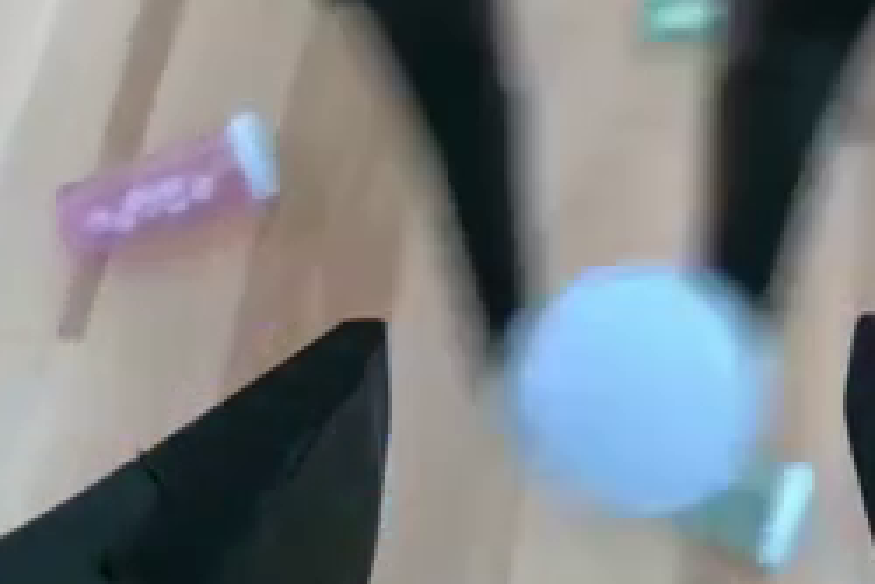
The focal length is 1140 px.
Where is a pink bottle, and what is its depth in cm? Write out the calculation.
Location: (204, 180)
Endpoints: (63, 237), (273, 151)
Size in pixels = √((273 - 63)² + (237 - 151)²) = 227 px
Physical size ≈ 6.9 cm
Depth = focal length · physical size / size in pixels = 1140 · 6.9 / 227 = 34.7 cm
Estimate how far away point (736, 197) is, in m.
0.137
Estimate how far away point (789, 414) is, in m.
0.313
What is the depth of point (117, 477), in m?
0.073
